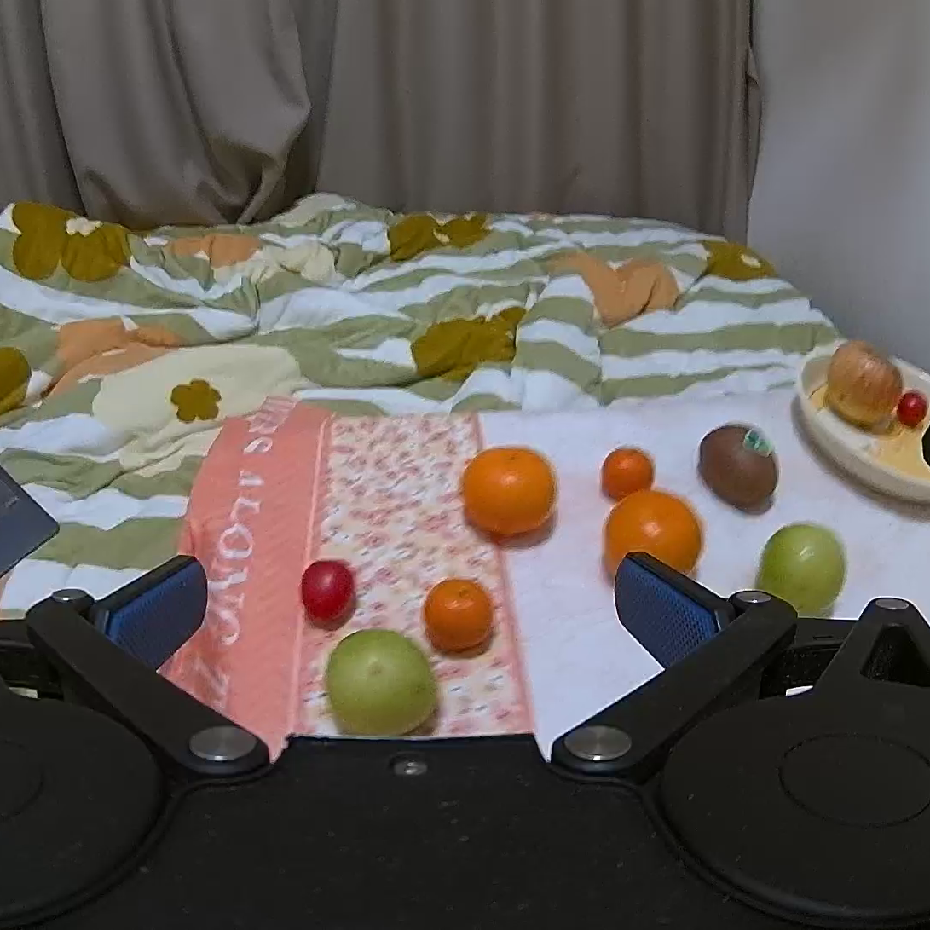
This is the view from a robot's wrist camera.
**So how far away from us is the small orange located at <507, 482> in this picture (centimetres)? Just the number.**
36.2

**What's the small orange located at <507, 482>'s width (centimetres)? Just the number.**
5.6

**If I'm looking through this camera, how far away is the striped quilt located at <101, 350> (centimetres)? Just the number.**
87.7

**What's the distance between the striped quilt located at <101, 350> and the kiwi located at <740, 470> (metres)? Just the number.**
0.857

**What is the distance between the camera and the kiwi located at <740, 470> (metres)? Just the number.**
0.374

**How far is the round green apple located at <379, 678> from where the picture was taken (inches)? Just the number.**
10.1

